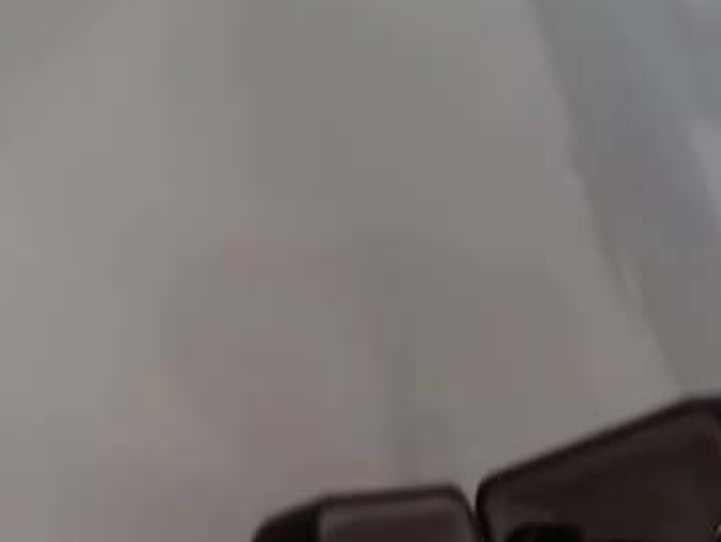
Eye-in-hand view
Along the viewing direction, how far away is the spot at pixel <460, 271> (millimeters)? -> 300 mm from the camera.
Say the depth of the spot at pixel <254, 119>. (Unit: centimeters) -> Estimated at 27.4 cm.
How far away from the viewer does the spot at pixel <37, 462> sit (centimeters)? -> That's 21.0 cm.
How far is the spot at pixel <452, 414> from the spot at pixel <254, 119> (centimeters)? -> That's roughly 8.0 cm.
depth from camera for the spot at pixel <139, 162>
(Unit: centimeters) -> I'd estimate 24.8 cm.
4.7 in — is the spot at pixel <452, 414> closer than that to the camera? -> no
